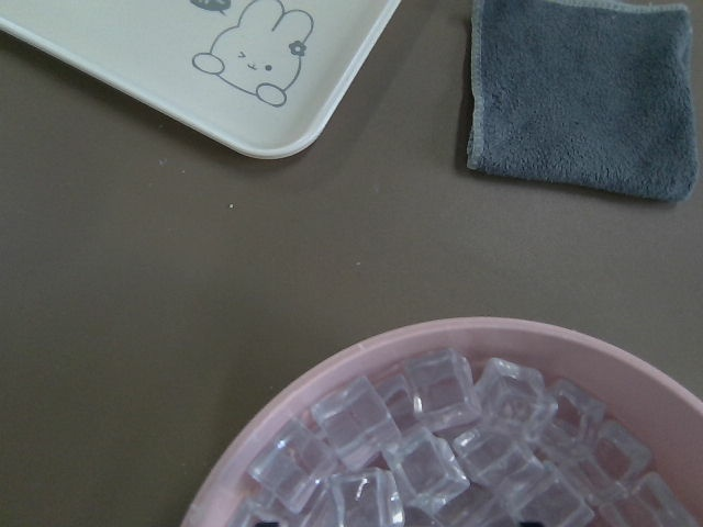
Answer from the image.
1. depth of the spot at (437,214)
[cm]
27.6 centimeters
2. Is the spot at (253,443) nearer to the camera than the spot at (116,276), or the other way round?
The spot at (253,443)
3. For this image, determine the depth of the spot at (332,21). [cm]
30.0 centimeters
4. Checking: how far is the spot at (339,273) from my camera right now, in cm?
26.7 centimeters
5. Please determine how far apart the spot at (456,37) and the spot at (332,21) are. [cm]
7.4 centimeters
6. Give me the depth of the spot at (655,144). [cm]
27.6 centimeters
